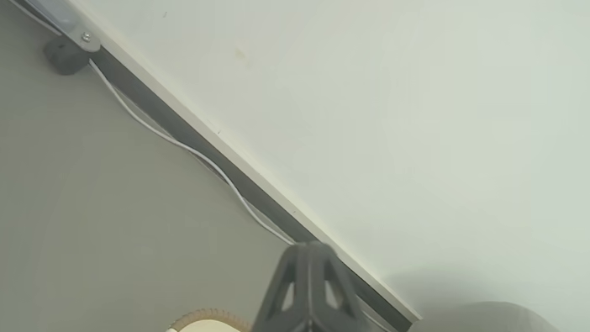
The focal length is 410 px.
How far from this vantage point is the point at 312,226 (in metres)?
0.85

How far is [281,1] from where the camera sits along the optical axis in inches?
25.42

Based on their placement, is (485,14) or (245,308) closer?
(485,14)

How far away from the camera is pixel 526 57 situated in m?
0.60

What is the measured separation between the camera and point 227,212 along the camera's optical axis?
0.79 meters

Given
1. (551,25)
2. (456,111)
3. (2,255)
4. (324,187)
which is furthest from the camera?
(324,187)

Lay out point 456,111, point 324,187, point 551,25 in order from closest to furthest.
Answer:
point 551,25 → point 456,111 → point 324,187

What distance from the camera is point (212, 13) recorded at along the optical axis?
681 millimetres

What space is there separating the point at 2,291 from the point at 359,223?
598 mm

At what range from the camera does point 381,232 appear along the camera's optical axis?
829 millimetres

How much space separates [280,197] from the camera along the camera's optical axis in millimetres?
826

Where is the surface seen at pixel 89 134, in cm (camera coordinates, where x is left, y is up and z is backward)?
(32.5, 5.0, -68.0)

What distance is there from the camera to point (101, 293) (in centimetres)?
53.7

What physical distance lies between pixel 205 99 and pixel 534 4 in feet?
1.75

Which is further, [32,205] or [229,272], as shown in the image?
[229,272]

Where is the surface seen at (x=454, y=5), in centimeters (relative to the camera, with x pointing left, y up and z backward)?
(-22.4, 22.4, -59.0)

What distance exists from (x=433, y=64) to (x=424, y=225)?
0.32 metres

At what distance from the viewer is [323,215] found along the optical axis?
0.84m

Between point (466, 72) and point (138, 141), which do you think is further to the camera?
point (138, 141)

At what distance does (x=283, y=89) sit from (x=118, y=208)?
12.84 inches

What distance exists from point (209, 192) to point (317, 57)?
317 mm

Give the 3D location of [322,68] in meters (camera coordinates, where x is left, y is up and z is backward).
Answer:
(-0.046, 0.155, -0.684)

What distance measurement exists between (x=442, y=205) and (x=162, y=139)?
535mm
